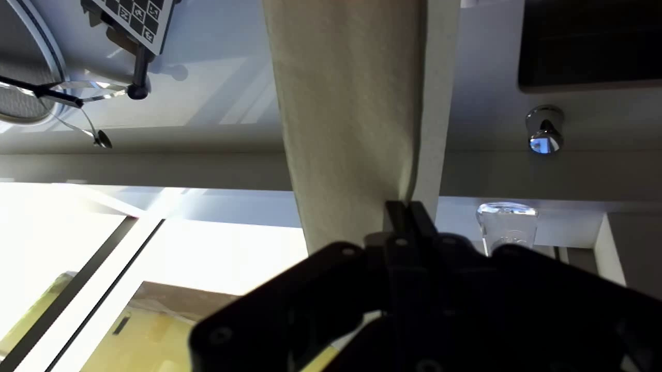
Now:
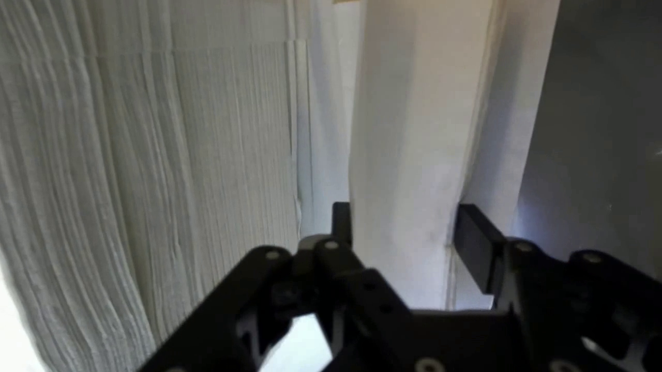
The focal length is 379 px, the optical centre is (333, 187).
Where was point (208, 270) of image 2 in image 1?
out of view
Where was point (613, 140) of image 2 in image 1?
out of view
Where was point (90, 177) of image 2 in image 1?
out of view
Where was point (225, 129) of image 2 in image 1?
out of view
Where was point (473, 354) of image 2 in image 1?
on the gripper
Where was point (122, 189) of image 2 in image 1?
out of view
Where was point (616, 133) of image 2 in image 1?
out of view
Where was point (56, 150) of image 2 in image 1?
out of view
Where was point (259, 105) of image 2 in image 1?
out of view
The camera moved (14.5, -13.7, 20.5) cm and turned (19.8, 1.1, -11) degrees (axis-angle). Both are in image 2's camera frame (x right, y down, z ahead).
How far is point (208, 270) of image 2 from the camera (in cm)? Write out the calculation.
Same point in image 1: out of view, so can't triangulate
Estimated depth ≈ 18.5 cm
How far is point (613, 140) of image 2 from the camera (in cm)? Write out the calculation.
Same point in image 1: out of view, so can't triangulate
Estimated depth ≈ 34.1 cm
